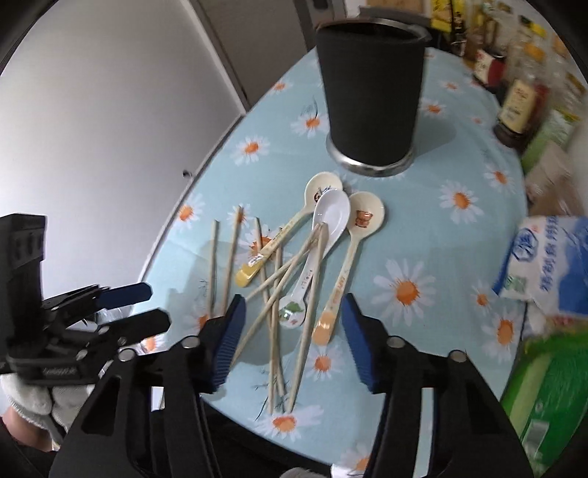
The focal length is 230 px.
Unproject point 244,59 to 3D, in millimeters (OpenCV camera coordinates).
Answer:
(-320, -1264, 1133)

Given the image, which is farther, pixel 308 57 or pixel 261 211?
pixel 308 57

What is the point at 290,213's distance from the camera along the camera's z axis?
0.872 feet

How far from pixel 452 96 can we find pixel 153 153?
4.931ft

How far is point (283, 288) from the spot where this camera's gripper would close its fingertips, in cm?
10.5

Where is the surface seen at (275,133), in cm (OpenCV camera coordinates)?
(-2.6, -17.4, 32.6)

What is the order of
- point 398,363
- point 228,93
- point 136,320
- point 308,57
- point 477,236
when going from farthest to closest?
point 228,93, point 308,57, point 477,236, point 136,320, point 398,363

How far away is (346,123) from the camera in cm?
22.7

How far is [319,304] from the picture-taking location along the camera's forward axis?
0.219m

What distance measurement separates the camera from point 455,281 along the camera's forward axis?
0.192m

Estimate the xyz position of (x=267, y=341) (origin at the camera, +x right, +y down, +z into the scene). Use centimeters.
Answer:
(-2.4, 9.9, 21.7)

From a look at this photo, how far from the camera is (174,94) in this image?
1073 millimetres

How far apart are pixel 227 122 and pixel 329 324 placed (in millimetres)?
1853

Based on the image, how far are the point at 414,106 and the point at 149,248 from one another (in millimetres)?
1667

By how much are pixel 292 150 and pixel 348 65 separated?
164 mm

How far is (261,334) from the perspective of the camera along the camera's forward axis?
0.221 m

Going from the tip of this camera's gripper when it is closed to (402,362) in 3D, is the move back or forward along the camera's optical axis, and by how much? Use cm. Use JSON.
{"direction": "back", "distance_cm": 6.5}

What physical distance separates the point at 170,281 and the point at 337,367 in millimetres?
232

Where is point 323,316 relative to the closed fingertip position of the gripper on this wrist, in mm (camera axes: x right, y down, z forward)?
(30, 33, 82)

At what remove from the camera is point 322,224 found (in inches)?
9.52

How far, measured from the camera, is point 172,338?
0.783 ft

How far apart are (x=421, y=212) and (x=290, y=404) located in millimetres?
252

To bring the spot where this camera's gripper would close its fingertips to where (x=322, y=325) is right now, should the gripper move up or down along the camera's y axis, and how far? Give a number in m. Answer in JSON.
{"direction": "down", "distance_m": 0.043}

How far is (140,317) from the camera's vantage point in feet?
0.384

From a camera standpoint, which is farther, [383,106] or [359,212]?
[359,212]

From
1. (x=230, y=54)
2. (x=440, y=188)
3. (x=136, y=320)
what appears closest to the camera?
(x=136, y=320)

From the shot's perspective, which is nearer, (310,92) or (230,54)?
(310,92)
